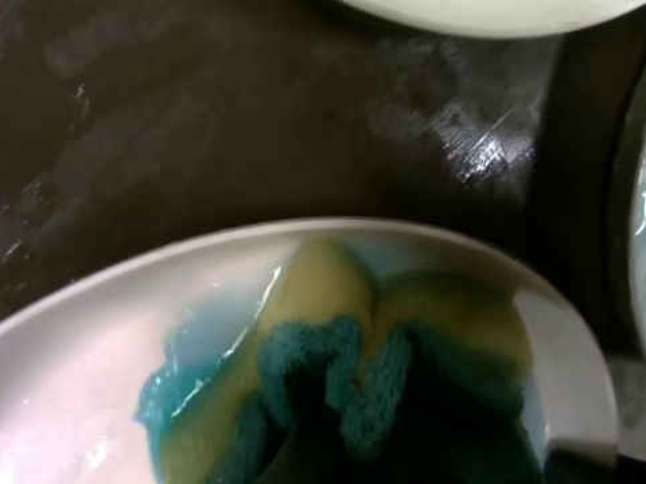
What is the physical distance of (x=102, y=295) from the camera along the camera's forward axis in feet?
0.293

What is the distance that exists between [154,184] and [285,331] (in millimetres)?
40

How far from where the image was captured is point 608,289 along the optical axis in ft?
0.443

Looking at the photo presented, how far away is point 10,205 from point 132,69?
0.033 m

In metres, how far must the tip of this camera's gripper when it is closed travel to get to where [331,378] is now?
0.016

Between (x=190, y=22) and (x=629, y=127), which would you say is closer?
(x=190, y=22)

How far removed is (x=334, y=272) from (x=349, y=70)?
0.145 ft

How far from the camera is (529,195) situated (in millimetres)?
116

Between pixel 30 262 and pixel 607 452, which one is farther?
pixel 607 452

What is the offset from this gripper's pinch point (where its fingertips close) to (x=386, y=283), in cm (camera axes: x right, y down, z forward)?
(0.6, -2.5, 0.3)

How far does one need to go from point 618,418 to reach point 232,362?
0.496 ft

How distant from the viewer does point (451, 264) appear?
4.12 inches

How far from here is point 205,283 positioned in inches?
3.69

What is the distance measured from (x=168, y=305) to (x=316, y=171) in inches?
1.69

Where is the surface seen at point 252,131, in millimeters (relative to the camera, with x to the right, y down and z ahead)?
(-15, -23, 93)

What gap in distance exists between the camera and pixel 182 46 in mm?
86

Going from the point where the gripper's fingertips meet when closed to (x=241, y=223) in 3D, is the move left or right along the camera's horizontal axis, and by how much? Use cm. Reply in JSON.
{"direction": "left", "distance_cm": 2.6}

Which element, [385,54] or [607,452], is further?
[607,452]

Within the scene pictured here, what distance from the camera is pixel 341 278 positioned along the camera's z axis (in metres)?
0.091

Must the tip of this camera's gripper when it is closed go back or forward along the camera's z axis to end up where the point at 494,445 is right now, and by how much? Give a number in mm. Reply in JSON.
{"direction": "back", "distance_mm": 32}

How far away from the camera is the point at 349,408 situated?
79mm

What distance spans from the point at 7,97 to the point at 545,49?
0.118 m

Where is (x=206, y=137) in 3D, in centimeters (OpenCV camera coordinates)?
(-2.3, -2.1, 9.1)

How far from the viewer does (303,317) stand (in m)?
0.089

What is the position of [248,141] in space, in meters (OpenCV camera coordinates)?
(-0.015, -0.021, 0.094)
